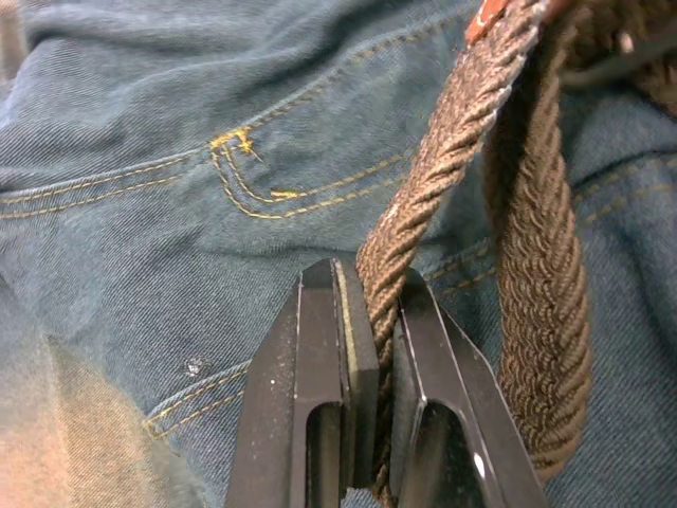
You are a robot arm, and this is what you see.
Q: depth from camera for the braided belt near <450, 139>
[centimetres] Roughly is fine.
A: Its depth is about 7 centimetres.
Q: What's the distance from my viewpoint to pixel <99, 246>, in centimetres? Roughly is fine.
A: The depth is 16 centimetres.
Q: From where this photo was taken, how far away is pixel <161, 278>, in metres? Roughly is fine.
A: It's 0.15 metres away.
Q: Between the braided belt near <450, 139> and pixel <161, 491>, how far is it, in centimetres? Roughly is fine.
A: I'd say 17 centimetres.
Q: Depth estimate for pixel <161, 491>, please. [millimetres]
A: Looks like 163 millimetres.
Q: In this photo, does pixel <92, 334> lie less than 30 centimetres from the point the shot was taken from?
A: Yes.
